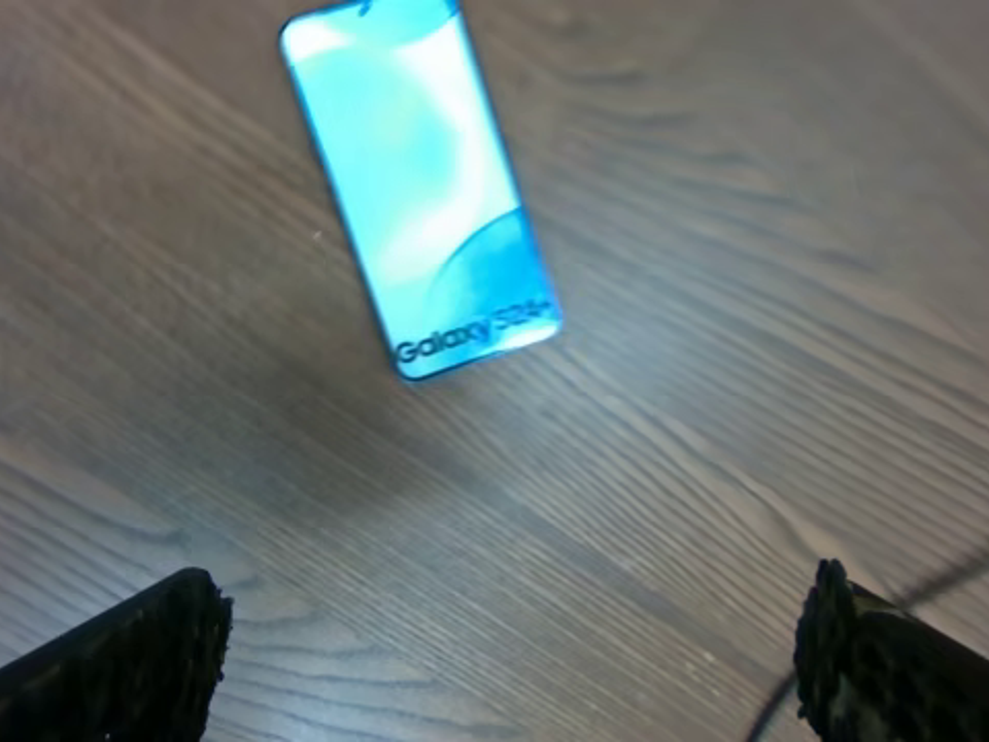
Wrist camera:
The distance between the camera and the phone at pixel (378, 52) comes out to 275mm.
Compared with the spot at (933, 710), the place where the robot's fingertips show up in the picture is higher.
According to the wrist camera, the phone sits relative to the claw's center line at 70mm up.
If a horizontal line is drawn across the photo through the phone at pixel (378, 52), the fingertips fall below it.
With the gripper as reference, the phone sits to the left.
